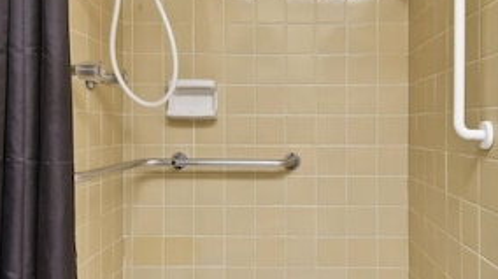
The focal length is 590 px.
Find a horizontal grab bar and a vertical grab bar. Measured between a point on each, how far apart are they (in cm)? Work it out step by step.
Horizontal grab bar: pixel (192, 164), depth ≈ 199.2 cm
Vertical grab bar: pixel (462, 35), depth ≈ 124.9 cm
Offset across the image ≈ 76.1 cm
Depth offset = 199.2 - 124.9 = 74.3 cm
Total distance = √(offset across the image² + depth offset²) = √(76.1² + 74.3²) = 106.4 cm
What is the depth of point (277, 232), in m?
2.07
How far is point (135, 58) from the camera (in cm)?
208.4
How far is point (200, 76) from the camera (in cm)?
207.6
